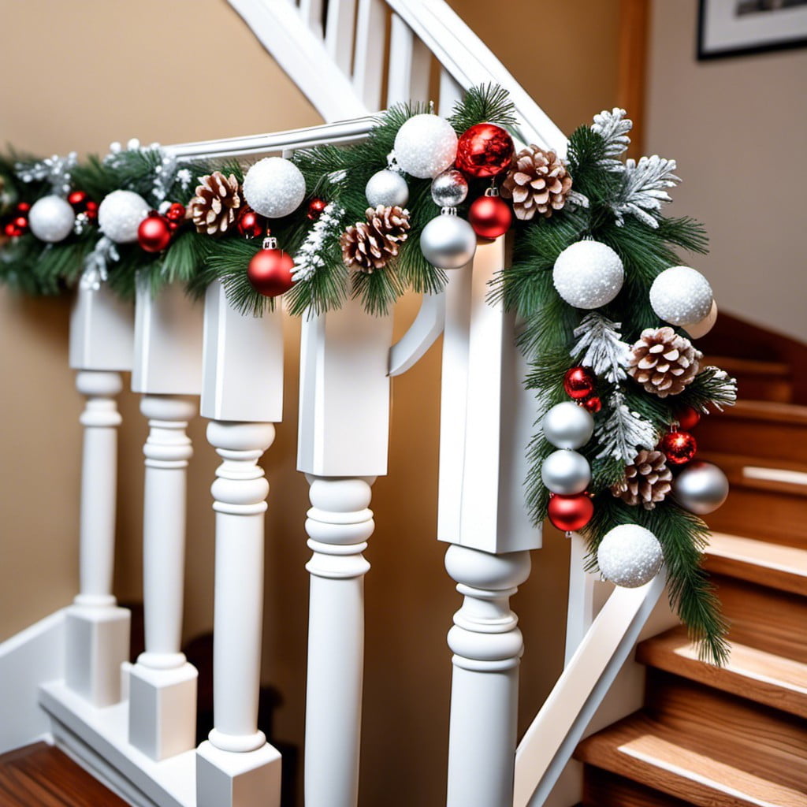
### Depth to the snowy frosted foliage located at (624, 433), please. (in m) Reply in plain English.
Roughly 1.29 meters.

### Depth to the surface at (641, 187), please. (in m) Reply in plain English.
Roughly 1.32 meters.

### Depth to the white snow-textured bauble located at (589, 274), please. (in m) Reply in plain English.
Roughly 1.27 meters.

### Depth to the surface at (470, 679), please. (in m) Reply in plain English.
Roughly 1.43 meters.

